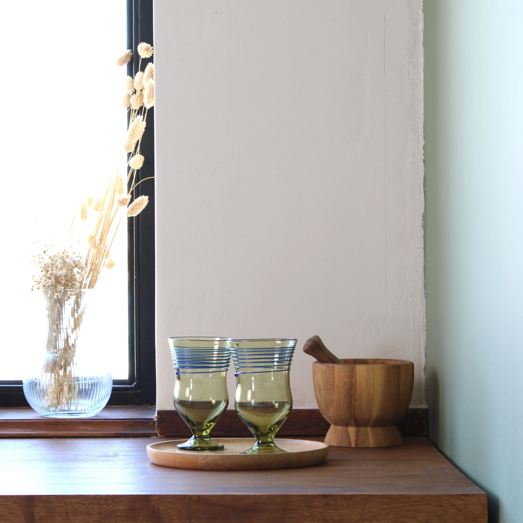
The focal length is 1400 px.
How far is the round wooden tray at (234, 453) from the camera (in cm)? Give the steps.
Opposite edges: (147, 453), (328, 453)
Actual span ≈ 22.6 cm
Span in pixels = 328 − 147 = 181 px
Distance = focal length × actual span ÷ span in pixels = 1400 × 22.6 ÷ 181 = 174.8 cm
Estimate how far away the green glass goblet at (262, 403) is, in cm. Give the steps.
Opposite edges: (262, 339), (264, 453)
Actual span ≈ 14.4 cm
Span in pixels = √((264 − 262)² + (453 − 339)²) = 114 px
Distance = focal length × actual span ÷ span in pixels = 1400 × 14.4 ÷ 114 = 176.8 cm
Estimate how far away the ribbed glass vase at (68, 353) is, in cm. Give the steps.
Opposite edges: (67, 290), (67, 417)
Actual span ≈ 18.6 cm
Span in pixels = 417 − 290 = 127 px
Distance = focal length × actual span ÷ span in pixels = 1400 × 18.6 ÷ 127 = 205.0 cm
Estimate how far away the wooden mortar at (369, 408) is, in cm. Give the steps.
Opposite edges: (314, 389), (412, 389)
Actual span ≈ 13.2 cm
Span in pixels = 412 − 314 = 98 px
Distance = focal length × actual span ÷ span in pixels = 1400 × 13.2 ÷ 98 = 188.6 cm
